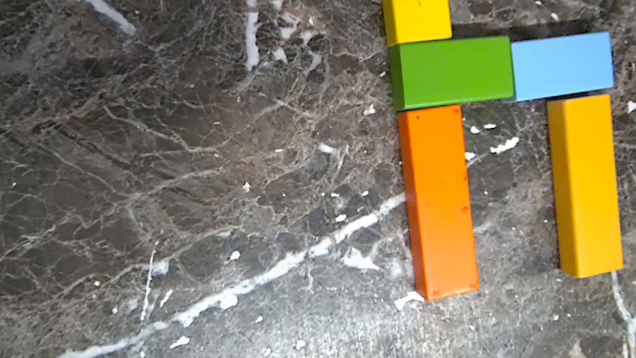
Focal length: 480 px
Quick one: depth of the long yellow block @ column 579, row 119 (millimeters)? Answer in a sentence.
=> Looking through the camera, the long yellow block @ column 579, row 119 is about 253 mm away.
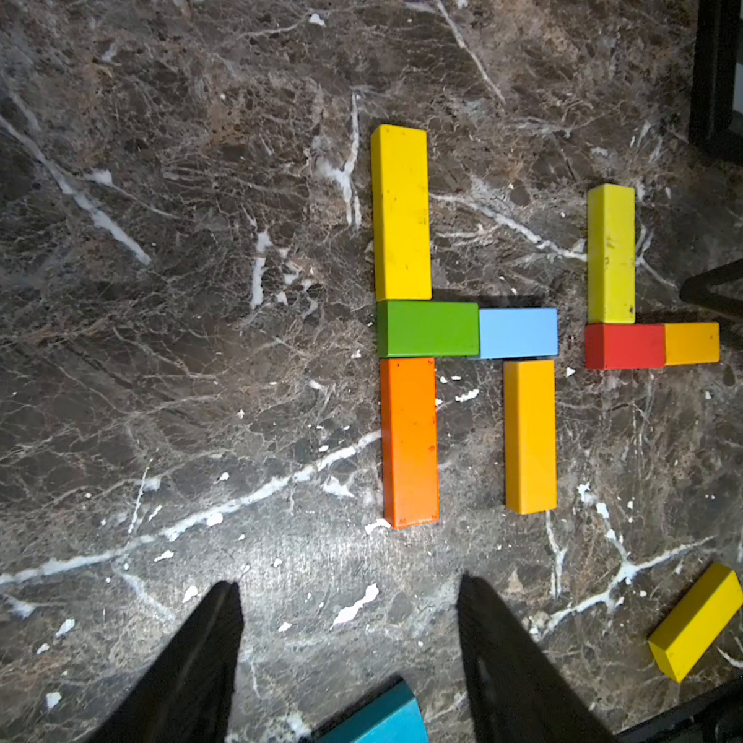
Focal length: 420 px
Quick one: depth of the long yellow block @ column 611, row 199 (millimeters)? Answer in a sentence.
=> Looking through the camera, the long yellow block @ column 611, row 199 is about 285 mm away.
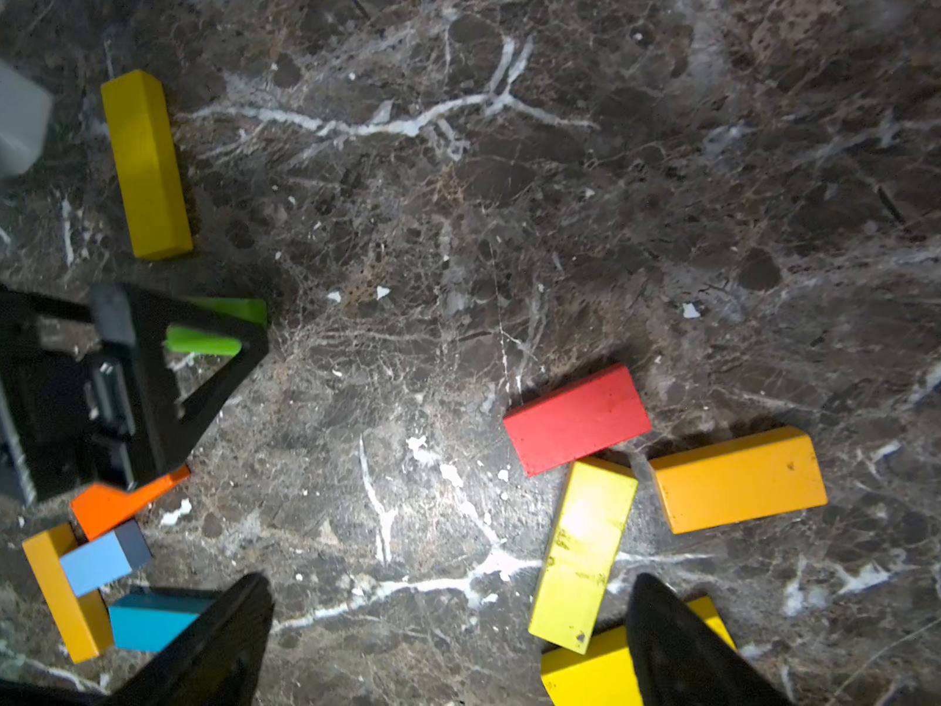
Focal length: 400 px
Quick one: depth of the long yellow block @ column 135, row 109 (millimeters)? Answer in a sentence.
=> Looking through the camera, the long yellow block @ column 135, row 109 is about 217 mm away.
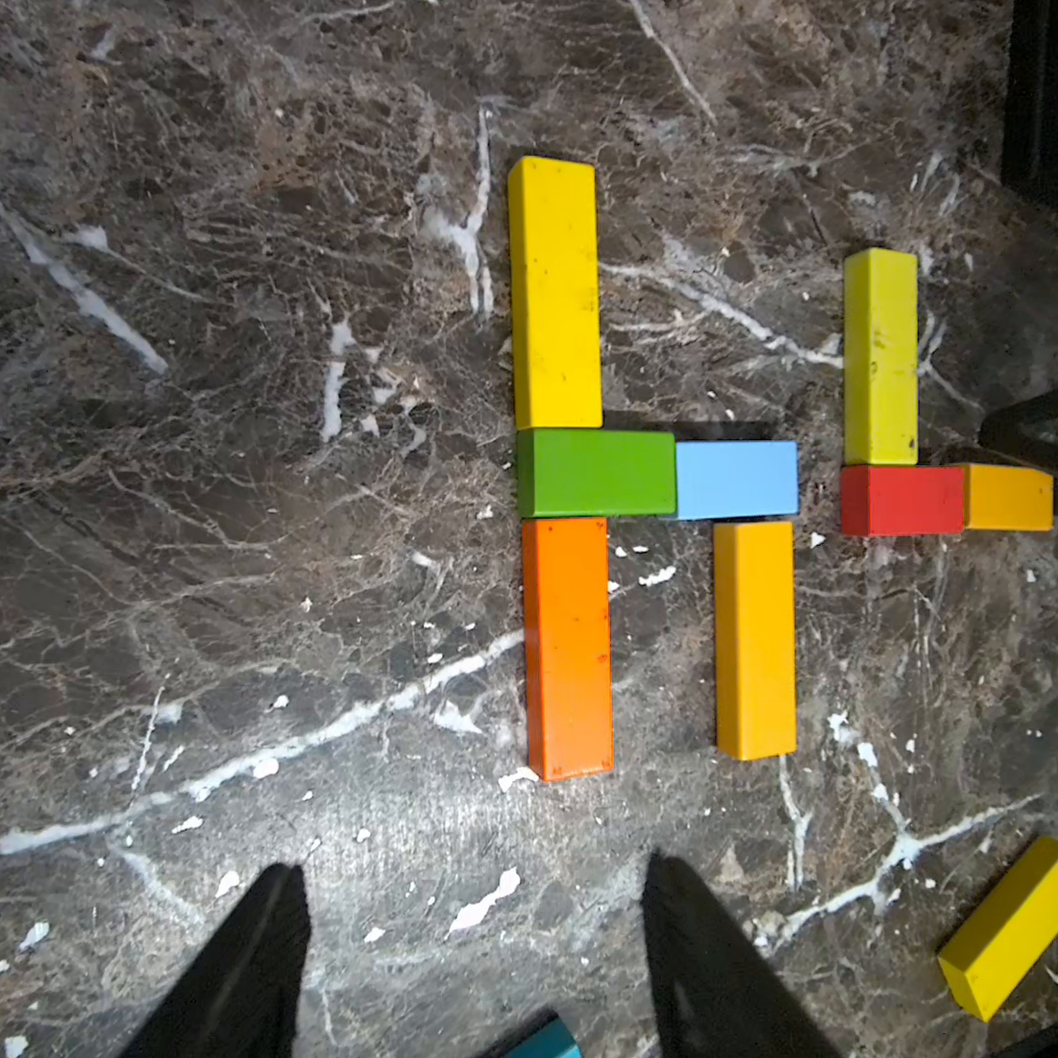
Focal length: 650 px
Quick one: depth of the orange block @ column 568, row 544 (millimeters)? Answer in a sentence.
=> Looking through the camera, the orange block @ column 568, row 544 is about 235 mm away.
